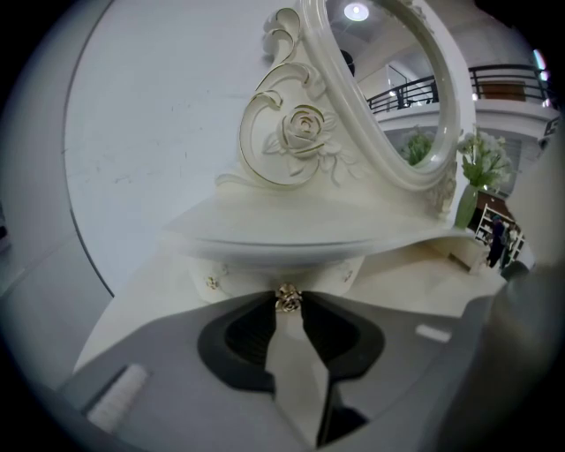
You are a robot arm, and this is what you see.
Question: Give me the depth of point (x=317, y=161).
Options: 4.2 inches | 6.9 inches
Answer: 6.9 inches

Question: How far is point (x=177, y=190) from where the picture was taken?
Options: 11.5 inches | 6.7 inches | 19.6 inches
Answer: 6.7 inches

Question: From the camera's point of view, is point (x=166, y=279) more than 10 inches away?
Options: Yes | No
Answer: No

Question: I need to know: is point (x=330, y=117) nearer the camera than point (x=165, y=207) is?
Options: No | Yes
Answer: Yes

